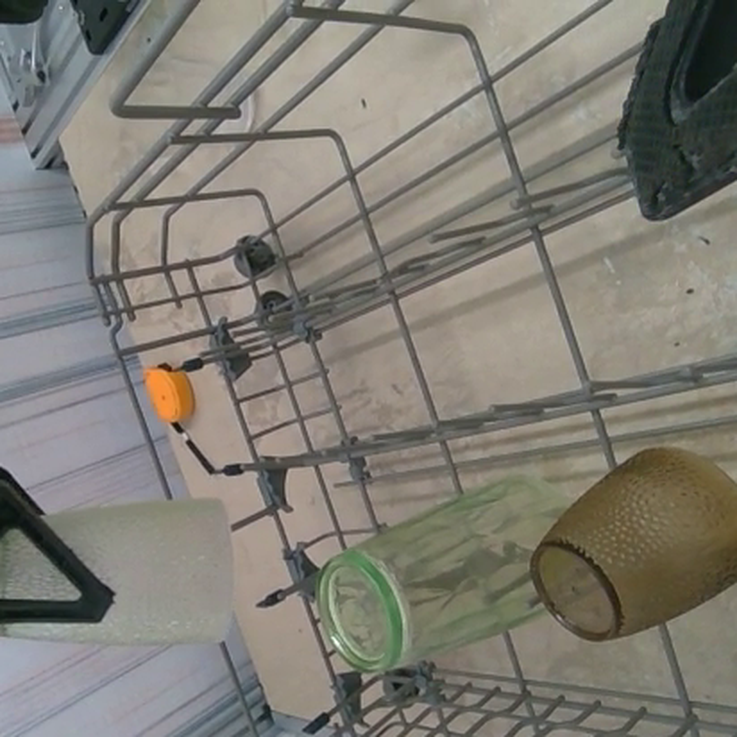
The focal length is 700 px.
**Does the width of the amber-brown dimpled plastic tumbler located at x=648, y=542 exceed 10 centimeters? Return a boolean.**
False

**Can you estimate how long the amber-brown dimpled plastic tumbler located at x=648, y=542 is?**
I'd put the amber-brown dimpled plastic tumbler located at x=648, y=542 at 9.8 centimeters.

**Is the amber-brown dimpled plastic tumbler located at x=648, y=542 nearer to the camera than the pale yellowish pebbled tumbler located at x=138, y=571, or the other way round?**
The amber-brown dimpled plastic tumbler, I think.

